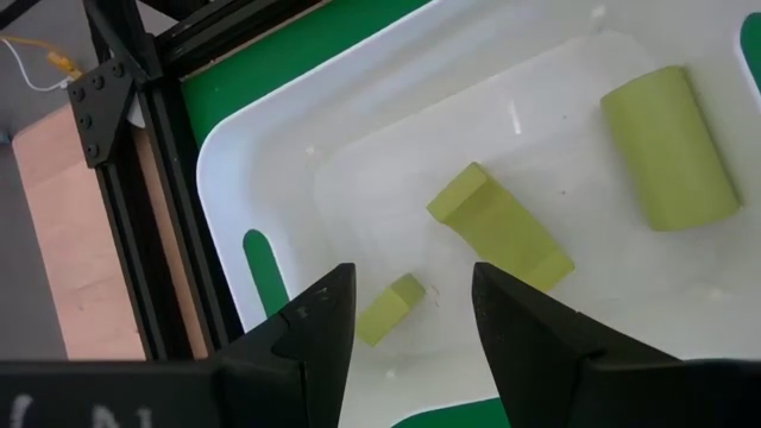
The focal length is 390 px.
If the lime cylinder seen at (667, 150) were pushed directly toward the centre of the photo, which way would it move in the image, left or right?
left

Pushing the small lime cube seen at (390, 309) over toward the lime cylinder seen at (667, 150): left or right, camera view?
right

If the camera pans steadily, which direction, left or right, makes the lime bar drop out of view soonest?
left

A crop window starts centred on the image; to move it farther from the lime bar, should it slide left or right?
left

